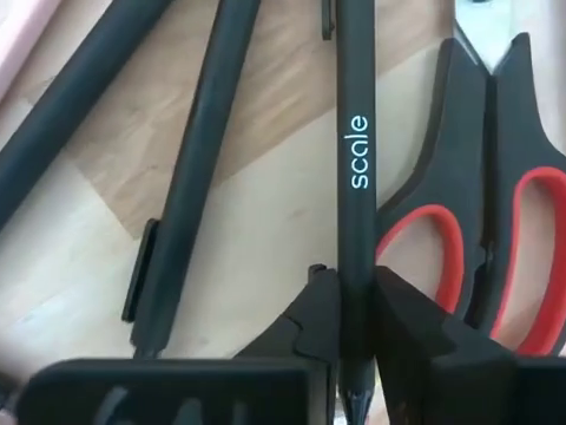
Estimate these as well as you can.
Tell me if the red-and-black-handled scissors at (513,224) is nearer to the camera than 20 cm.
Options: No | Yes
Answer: Yes
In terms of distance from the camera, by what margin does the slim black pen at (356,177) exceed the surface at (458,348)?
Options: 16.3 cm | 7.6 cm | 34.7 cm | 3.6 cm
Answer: 3.6 cm
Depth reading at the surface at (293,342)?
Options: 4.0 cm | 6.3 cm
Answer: 6.3 cm
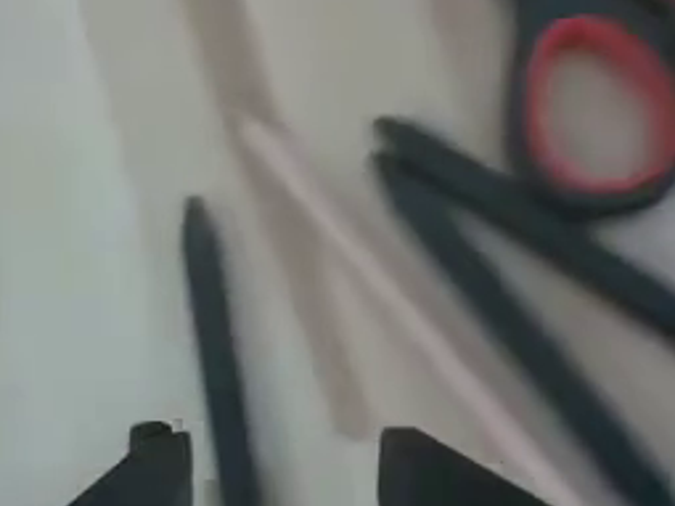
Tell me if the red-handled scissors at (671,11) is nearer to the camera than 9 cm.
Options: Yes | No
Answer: No
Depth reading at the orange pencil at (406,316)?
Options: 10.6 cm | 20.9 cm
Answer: 20.9 cm
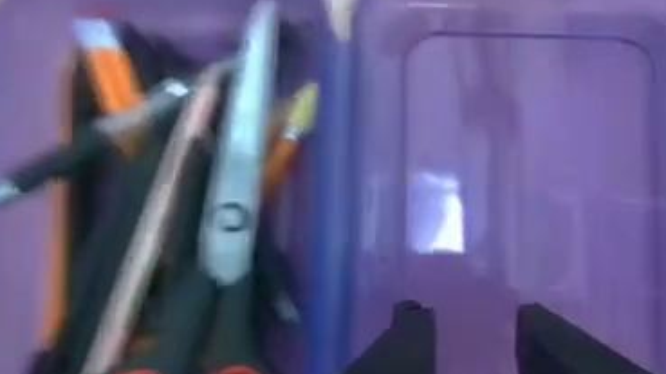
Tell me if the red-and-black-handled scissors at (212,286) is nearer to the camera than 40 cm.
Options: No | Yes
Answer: Yes
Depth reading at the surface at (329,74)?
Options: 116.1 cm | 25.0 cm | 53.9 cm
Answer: 25.0 cm
